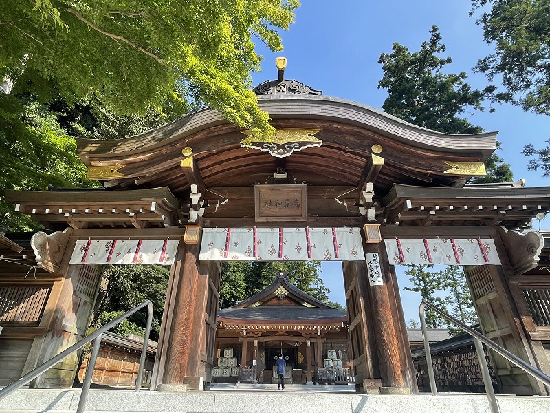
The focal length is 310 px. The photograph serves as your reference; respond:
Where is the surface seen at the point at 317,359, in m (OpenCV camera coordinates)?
(2.18, 7.88, 15.87)

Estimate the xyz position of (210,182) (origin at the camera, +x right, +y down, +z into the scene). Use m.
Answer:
(-1.42, -0.52, 6.72)

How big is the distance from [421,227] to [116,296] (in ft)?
58.5

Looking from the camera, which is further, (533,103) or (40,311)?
(533,103)

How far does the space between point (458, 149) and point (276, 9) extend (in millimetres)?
4111

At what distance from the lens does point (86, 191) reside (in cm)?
607

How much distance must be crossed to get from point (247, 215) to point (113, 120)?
13171 mm

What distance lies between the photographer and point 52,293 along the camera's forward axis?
19.2ft

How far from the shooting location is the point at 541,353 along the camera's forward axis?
5227 millimetres

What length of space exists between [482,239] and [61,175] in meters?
10.5

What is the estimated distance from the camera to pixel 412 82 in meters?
19.1

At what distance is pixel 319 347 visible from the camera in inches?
633

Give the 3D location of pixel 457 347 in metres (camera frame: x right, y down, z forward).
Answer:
(6.73, 5.21, 11.35)

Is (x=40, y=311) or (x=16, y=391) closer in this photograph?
(x=16, y=391)

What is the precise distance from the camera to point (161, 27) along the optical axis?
3.63 meters

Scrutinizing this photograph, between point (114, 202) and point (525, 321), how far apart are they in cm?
775

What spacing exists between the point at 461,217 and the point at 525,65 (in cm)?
1437

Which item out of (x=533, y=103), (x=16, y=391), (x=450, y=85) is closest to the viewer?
(x=16, y=391)

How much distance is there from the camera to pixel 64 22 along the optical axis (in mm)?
3650

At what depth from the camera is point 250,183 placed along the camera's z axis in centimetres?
689

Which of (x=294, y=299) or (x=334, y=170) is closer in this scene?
(x=334, y=170)

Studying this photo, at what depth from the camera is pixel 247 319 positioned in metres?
15.6

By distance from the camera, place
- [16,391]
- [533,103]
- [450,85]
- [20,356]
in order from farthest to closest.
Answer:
[450,85], [533,103], [20,356], [16,391]
